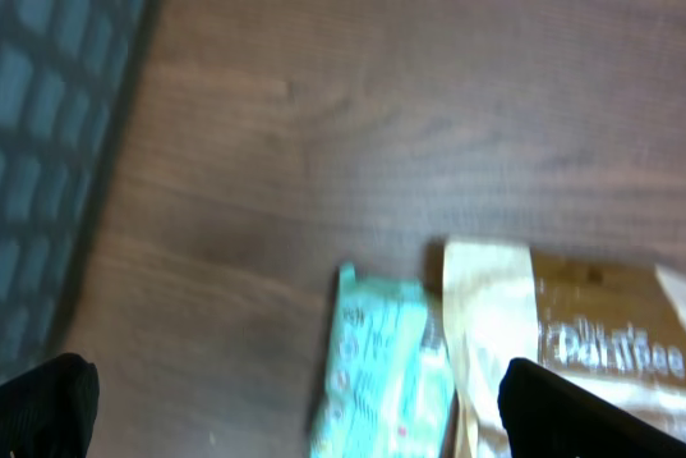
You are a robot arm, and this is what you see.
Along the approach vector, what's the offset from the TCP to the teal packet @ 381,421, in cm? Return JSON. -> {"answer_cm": 9.0}
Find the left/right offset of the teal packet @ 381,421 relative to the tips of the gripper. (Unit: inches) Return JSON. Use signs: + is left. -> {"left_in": -2.0}
